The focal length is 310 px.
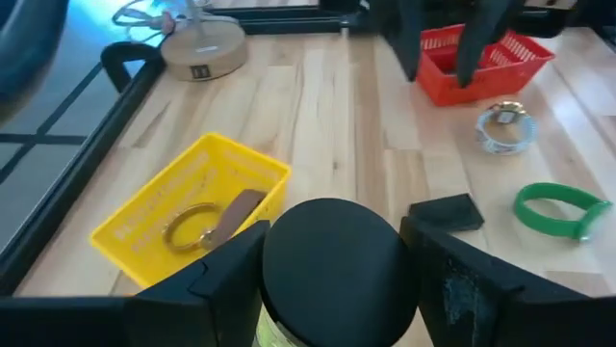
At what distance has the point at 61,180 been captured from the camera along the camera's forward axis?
1.178ft

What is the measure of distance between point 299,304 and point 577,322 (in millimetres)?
54

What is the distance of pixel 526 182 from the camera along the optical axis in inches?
13.20

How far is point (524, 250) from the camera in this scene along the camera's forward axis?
28.8 centimetres

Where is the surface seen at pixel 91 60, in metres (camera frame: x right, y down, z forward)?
(-1.548, -0.825, 2.190)

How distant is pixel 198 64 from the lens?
1.574 ft

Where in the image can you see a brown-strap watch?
(208, 224)

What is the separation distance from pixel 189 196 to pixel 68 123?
199.8cm

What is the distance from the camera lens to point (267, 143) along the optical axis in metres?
0.40

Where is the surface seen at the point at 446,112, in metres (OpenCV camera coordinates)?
(0.182, -0.086, 0.415)

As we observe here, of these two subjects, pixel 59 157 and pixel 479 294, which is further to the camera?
pixel 59 157

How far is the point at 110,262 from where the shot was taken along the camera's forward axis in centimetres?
30.8

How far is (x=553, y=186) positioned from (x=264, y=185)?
0.29 m

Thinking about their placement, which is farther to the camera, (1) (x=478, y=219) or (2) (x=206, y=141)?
(2) (x=206, y=141)

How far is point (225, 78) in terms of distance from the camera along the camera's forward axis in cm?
50.0

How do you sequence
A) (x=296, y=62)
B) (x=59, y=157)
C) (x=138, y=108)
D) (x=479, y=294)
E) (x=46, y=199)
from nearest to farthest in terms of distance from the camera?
(x=479, y=294), (x=46, y=199), (x=138, y=108), (x=296, y=62), (x=59, y=157)

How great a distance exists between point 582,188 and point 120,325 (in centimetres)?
42.5

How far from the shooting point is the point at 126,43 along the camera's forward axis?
0.50 m
